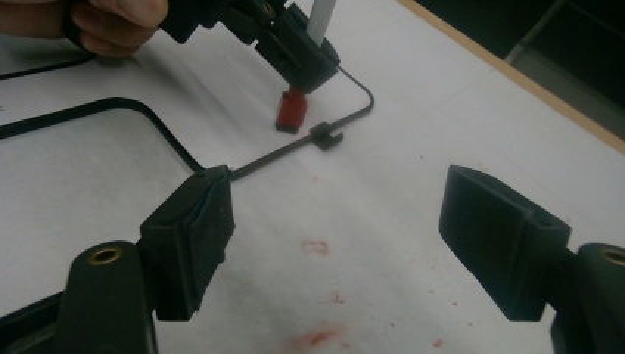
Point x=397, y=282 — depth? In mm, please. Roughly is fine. Around 175mm
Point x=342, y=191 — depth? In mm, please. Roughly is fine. Around 203mm
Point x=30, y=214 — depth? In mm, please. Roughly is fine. Around 141mm
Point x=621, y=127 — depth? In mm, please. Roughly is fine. Around 1352mm
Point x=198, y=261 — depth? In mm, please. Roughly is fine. Around 72mm
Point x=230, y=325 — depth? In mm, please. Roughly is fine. Around 138mm
